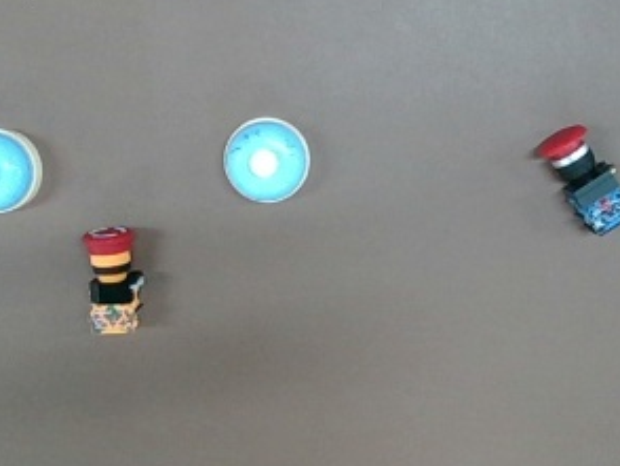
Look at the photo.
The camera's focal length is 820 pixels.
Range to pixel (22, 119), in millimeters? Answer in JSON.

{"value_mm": 625}

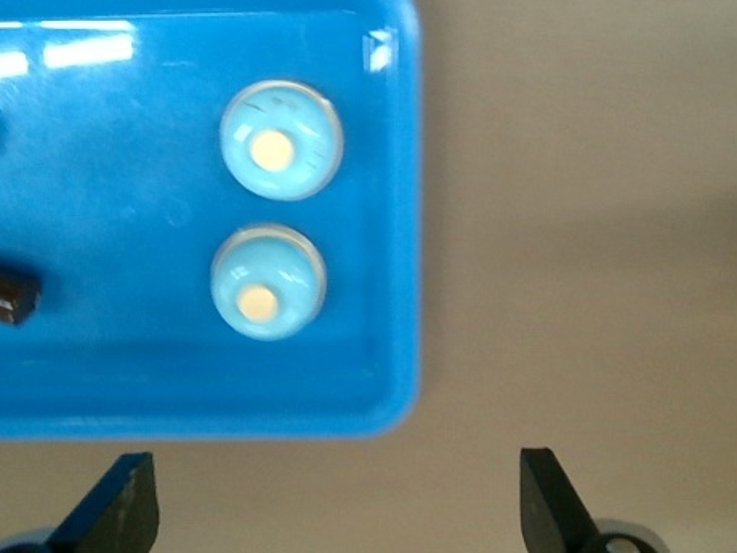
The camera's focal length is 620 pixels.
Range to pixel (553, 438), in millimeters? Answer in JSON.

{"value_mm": 408}

